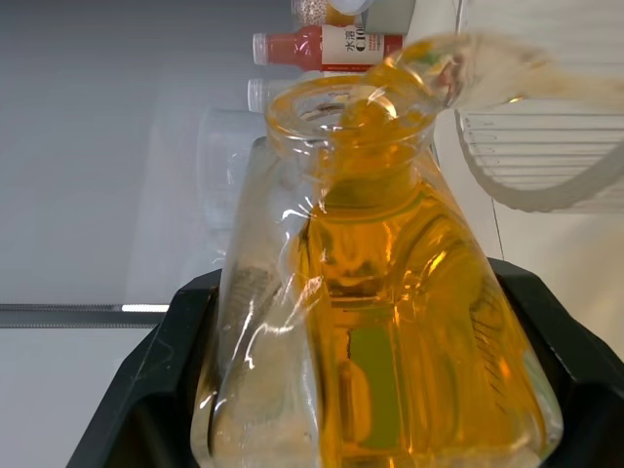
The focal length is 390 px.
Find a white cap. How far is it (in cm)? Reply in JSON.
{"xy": [260, 51], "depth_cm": 52.3}
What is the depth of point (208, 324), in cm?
6.8
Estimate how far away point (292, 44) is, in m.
0.515
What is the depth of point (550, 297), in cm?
7.0
